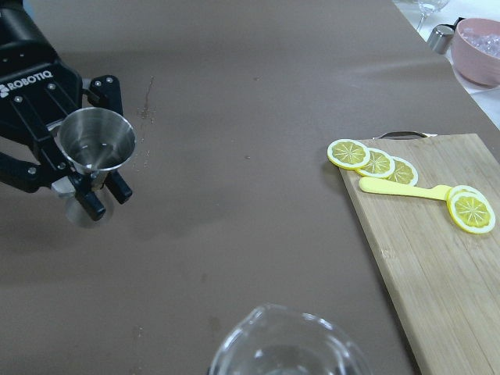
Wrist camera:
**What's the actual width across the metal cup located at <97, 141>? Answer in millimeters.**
About 47 mm

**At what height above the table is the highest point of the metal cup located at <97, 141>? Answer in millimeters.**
About 201 mm

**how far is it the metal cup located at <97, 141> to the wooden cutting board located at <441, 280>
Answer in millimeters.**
About 380 mm

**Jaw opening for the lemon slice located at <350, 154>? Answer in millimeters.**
About 58 mm

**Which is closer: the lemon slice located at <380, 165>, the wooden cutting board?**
The wooden cutting board

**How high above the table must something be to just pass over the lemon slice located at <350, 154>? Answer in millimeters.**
About 28 mm

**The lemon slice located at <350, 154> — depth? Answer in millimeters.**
About 504 mm

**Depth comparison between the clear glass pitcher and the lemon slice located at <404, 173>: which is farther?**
The lemon slice

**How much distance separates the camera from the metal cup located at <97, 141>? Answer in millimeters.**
About 270 mm

